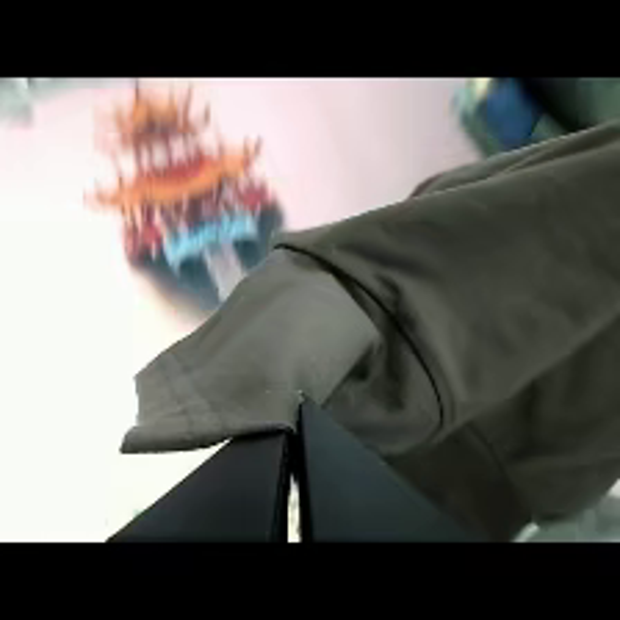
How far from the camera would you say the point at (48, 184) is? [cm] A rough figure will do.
About 59 cm from the camera.

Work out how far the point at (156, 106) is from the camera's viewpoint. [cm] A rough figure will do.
About 66 cm.

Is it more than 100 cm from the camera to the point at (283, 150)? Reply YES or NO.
NO

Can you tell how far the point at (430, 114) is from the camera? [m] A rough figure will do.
Roughly 0.76 m from the viewpoint.

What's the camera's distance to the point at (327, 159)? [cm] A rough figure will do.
Looks like 71 cm.

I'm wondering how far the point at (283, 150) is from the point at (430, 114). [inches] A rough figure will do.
Best guess: 7 in.

